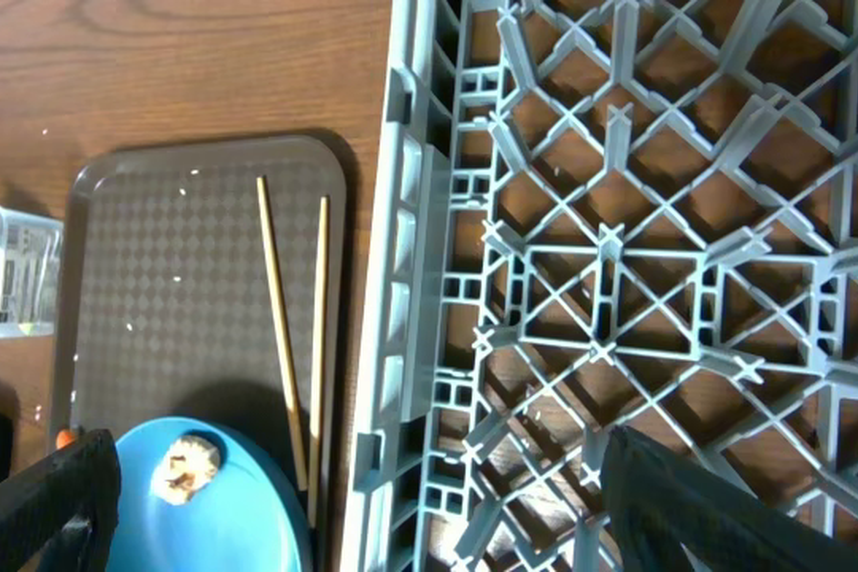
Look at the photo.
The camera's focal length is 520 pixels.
How should I move — left/right, up/down — so the gripper aims at the blue plate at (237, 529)? Answer in a sentence.
For the TCP to aim directly at the blue plate, the required in-plane correction is 9.8 cm to the left and 26.2 cm down.

From the jaws, how far left or right is the chopstick at (262, 189)? Answer in a sentence.
Compared with the fingertips, the chopstick at (262, 189) sits off to the side by 8.2 cm to the left.

Along the approach axis only, how far from the fingertips to the blue plate? Answer in a sentence.
The remaining forward travel before the fingers are even with the blue plate is 20.6 cm.

What is the remaining forward travel for the fingers to reach the chopstick at (262, 189)? Answer in a sentence.
Along the gripper's pointing direction, the chopstick at (262, 189) lies ahead of the fingertips by 32.4 cm.

